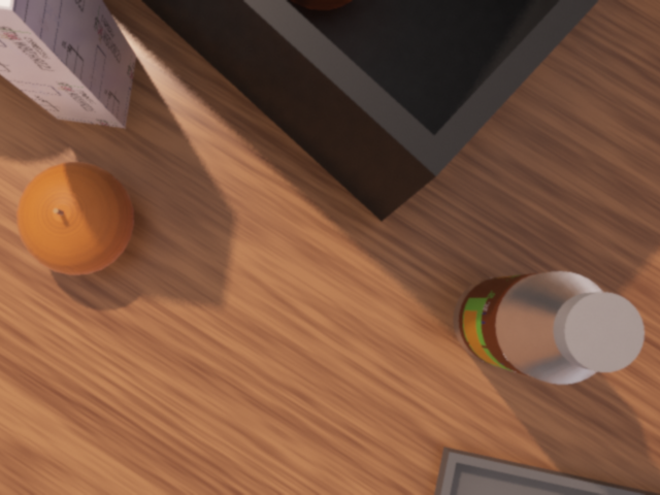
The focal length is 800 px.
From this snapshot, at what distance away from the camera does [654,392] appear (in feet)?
1.515

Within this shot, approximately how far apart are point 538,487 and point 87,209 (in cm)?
29.0

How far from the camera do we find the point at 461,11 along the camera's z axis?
0.467 m

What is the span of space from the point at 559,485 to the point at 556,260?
0.126 metres

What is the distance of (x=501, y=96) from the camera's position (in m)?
0.294

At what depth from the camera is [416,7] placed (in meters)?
0.466

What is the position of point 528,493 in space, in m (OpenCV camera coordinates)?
(0.111, 0.138, 0.451)

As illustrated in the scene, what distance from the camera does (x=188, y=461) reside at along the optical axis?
44.6 centimetres

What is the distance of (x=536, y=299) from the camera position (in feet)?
1.106

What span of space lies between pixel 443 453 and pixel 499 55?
0.756 feet

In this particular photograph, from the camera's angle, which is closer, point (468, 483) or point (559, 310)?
point (559, 310)

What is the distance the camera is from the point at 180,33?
1.478ft

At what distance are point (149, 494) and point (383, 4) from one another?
1.020ft

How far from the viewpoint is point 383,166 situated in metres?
0.342

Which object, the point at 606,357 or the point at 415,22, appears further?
the point at 415,22

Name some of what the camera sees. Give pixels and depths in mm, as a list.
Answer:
- bottle (548, 326): 324 mm

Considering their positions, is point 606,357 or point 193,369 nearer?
point 606,357

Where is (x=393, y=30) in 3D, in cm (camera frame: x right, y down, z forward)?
(3.7, -12.6, 46.5)
